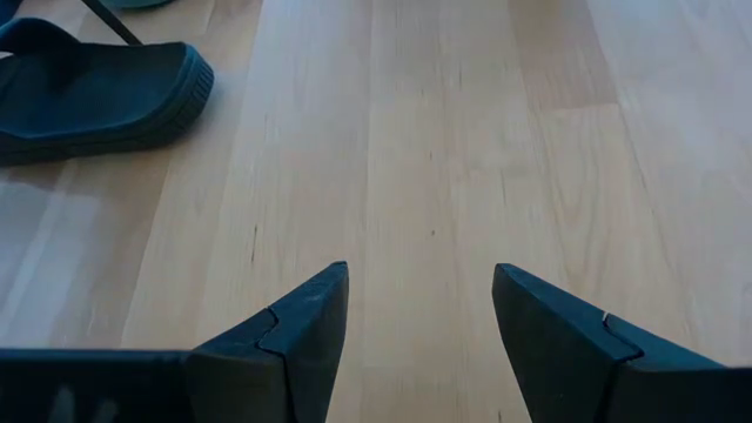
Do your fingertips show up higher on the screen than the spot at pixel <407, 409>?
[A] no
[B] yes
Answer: B
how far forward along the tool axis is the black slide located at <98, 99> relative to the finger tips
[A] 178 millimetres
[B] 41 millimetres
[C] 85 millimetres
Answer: A
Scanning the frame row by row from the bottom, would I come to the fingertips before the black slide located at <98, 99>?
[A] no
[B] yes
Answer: B
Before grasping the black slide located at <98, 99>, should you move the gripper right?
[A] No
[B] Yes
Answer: A
